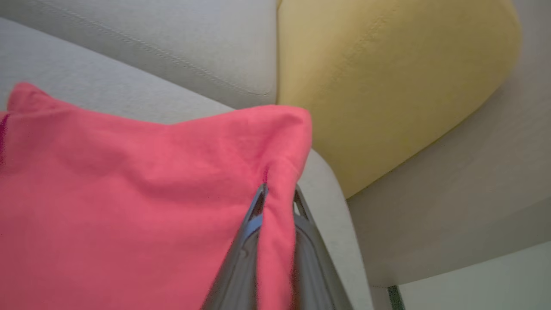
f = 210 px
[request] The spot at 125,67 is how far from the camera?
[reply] The spot at 125,67 has a depth from the camera of 252 mm.
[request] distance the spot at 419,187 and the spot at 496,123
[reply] The spot at 419,187 and the spot at 496,123 are 173 mm apart.
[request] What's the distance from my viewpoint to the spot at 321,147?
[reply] The estimated depth of the spot at 321,147 from the camera is 451 mm.
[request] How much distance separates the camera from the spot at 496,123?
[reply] From the viewpoint of this photo, the spot at 496,123 is 358 mm away.
